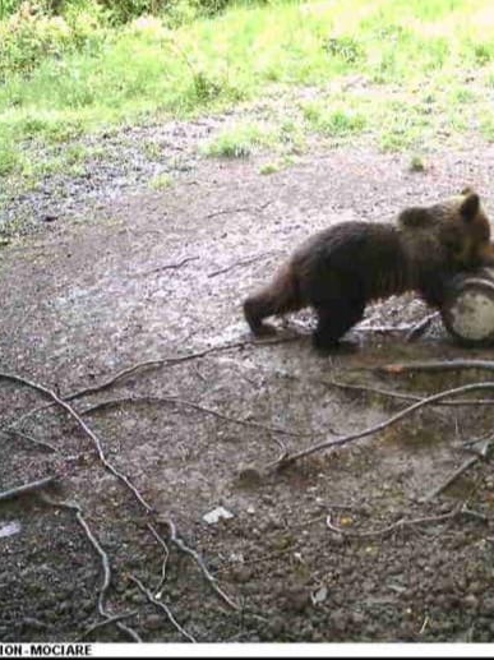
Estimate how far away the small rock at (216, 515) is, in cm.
426.2
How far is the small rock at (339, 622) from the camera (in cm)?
358.8
